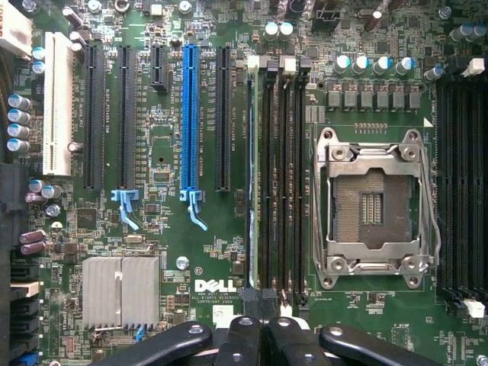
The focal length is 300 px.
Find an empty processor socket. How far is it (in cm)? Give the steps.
Position in the image: (371, 207)
Edges: (369, 274), (373, 143)
Size in the image = √((373 − 369)² + (274 − 143)²) = 131 px
True size ≈ 8.4 cm
Depth = focal length × true size / size in the image = 300 × 8.4 / 131 = 19.2 cm
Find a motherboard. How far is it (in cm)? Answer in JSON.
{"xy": [171, 252], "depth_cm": 19.4}
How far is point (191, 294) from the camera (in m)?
0.19
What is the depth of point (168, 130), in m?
0.20
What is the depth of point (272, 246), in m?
0.19
